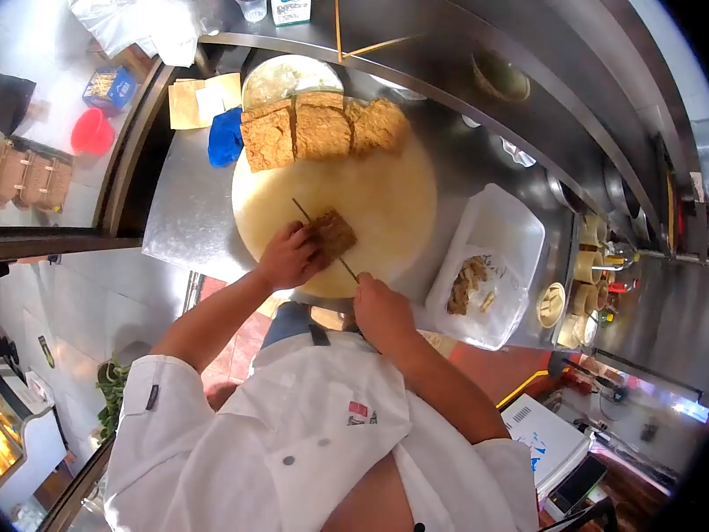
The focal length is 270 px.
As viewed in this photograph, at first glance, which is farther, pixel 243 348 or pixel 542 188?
pixel 243 348

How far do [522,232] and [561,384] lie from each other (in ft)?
8.52

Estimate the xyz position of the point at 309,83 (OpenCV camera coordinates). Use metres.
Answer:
(-0.103, -0.458, 0.567)

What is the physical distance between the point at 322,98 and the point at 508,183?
0.71 m

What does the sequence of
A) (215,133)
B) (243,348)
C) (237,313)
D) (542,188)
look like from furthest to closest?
1. (243,348)
2. (542,188)
3. (215,133)
4. (237,313)

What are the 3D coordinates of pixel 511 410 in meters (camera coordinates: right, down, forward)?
(1.370, 1.241, 1.804)

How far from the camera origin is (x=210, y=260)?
60.6 centimetres

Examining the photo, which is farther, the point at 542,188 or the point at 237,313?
the point at 542,188

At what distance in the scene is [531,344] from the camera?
0.90 m

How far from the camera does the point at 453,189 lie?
29.65 inches

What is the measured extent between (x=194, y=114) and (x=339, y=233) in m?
0.48

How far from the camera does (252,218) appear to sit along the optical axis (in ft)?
1.78

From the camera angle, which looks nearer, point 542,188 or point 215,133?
point 215,133

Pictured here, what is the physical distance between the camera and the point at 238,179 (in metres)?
0.52

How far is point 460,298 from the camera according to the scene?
0.71m

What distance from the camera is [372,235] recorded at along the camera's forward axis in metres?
0.62

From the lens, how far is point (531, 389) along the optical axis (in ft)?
6.57

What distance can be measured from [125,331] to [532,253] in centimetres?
212.4

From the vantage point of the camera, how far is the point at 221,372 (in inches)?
58.93

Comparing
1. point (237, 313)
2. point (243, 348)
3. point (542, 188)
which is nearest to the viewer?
point (237, 313)

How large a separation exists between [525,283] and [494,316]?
136 mm

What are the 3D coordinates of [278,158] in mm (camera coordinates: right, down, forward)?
(-153, -219, 509)

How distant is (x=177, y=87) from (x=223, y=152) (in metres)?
0.23
